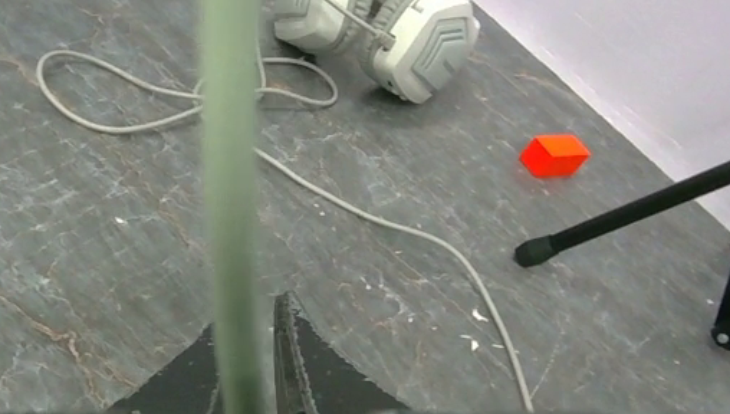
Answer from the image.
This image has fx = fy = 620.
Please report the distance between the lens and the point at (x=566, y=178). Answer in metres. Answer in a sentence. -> The point at (x=566, y=178) appears at a camera distance of 0.577 m.
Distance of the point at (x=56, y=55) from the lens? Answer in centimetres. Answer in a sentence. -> The distance between the lens and the point at (x=56, y=55) is 40.9 cm.
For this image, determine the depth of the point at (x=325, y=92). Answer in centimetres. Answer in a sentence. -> In this image, the depth of the point at (x=325, y=92) is roughly 51.5 cm.
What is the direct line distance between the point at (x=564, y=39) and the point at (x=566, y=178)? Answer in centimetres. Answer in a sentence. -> The point at (x=564, y=39) and the point at (x=566, y=178) sit about 24.2 cm from each other.
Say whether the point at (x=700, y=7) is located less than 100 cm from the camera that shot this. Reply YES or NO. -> YES
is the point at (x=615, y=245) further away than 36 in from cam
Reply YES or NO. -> NO
